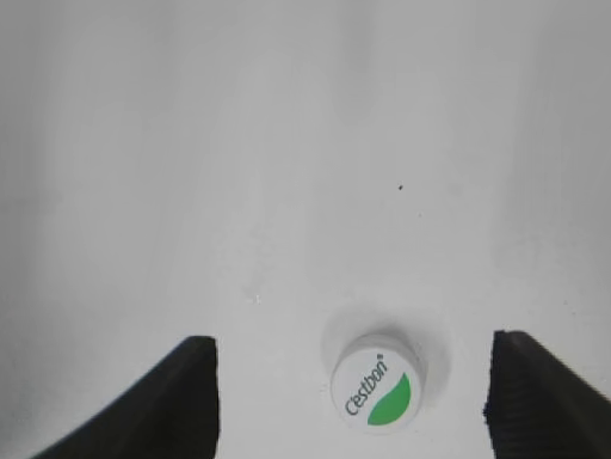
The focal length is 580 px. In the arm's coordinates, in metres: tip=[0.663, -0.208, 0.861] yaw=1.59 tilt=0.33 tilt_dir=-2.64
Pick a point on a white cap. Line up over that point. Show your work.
White cap: pixel (377, 378)
Spot straight below the gripper: (392, 287)
Gap right in the image ≈ -0.005 m
Gap up in the image ≈ -0.034 m
Image right, in the arm's axes = (cos(yaw), sin(yaw)) = (cos(1.59), sin(1.59)) = (-0.019, 1.000)
Image up, in the arm's axes = (-sin(yaw), cos(yaw)) = (-1.000, -0.019)
Move = gap right * image right + gap up * image up = -0.005 * (-0.019, 1.000) + (-0.034) * (-1.000, -0.019) = (0.034, -0.004) m
New position = tip + move = (0.663, -0.208) + (0.034, -0.004) = (0.697, -0.212) m
Distance to move = sqrt(0.034^2 + (-0.004)^2) = 0.034 m
Lined up already (within 0.02 m)? 0.034 >= 0.02, so no
